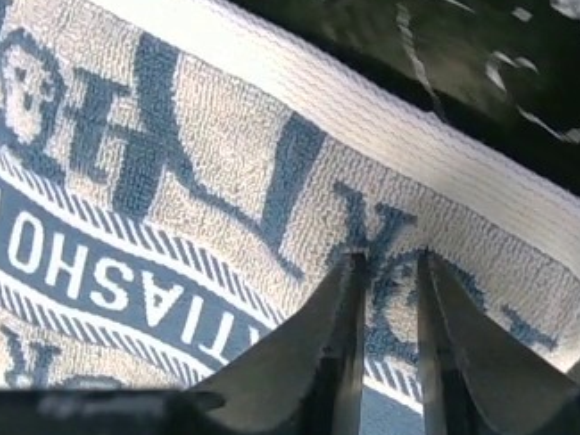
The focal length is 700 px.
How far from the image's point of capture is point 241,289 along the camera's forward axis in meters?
0.174

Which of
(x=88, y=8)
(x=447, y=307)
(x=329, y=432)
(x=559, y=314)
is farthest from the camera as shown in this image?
(x=88, y=8)

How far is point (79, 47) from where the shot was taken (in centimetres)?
16.8

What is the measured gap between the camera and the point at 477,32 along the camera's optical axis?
0.126 metres

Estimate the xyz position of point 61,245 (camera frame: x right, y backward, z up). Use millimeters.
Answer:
(-59, -194, -7)

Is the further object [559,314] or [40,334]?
[40,334]

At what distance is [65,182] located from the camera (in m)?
0.184

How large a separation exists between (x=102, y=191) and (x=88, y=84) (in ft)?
0.087

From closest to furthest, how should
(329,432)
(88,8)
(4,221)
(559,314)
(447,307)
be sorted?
(329,432) → (447,307) → (559,314) → (88,8) → (4,221)

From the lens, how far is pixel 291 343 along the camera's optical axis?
9.8cm

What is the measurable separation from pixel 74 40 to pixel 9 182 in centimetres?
4.6

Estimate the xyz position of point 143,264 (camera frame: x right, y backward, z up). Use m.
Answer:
(-0.036, -0.184, -0.012)

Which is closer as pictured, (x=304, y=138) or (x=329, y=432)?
(x=329, y=432)

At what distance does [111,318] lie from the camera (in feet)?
0.646

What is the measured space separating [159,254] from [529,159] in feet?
0.310

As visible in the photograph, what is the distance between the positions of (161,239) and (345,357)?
91 mm

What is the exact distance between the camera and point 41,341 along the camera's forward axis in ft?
0.697

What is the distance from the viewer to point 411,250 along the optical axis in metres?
0.148

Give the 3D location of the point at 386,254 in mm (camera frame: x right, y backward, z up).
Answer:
(21, -151, -8)

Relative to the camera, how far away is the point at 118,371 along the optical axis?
20.5 centimetres

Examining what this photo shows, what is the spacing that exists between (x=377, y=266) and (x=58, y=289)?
0.310ft

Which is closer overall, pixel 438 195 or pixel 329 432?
pixel 329 432

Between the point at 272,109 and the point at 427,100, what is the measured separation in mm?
34
